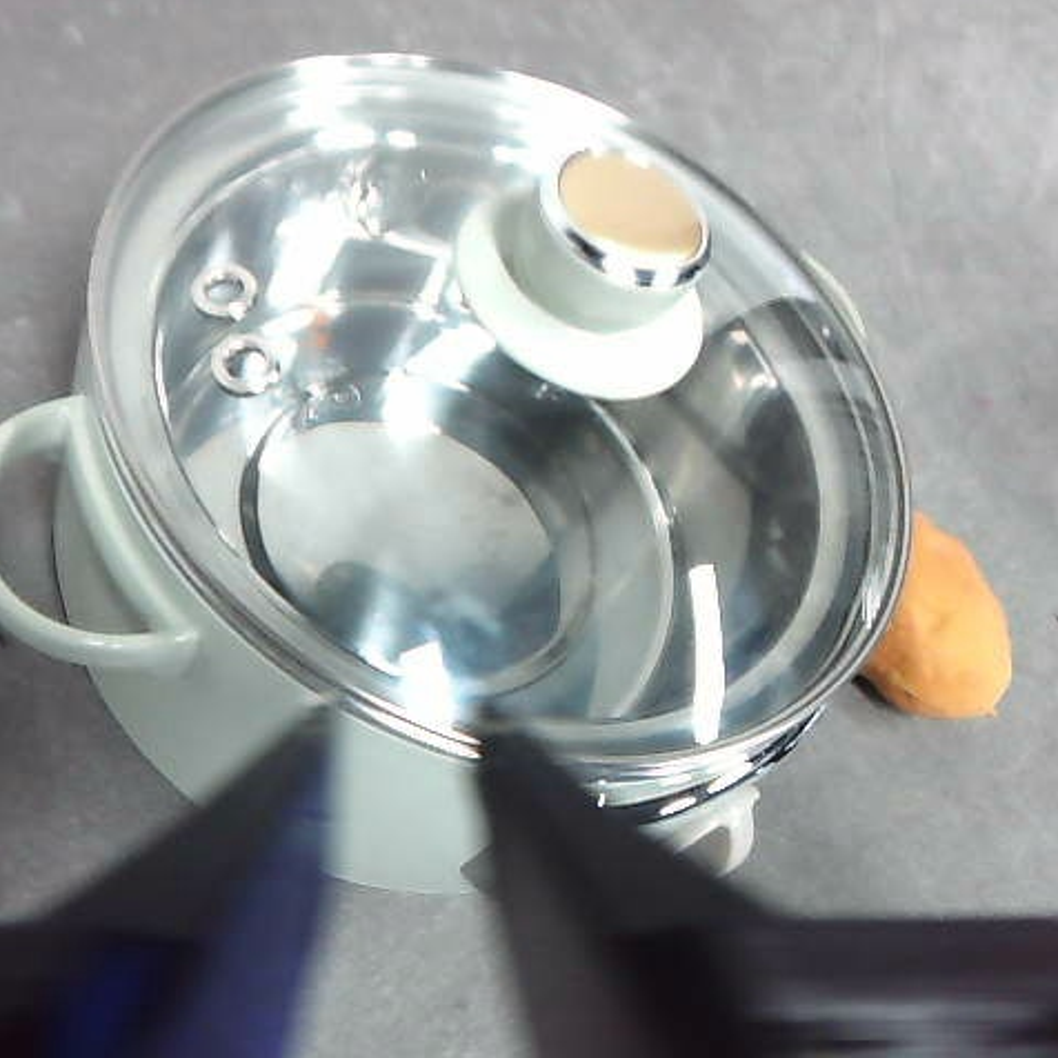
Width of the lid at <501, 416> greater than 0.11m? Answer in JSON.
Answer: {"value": true}
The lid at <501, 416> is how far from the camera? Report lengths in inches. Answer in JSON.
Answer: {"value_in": 15.9}
